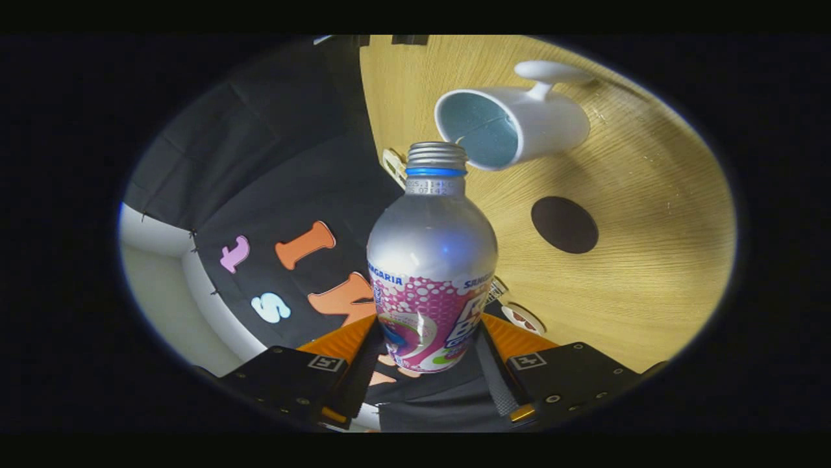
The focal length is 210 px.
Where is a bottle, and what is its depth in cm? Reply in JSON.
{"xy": [431, 246], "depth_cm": 7.9}
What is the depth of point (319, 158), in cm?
61.7
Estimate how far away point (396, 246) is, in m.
0.082
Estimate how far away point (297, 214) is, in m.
0.625
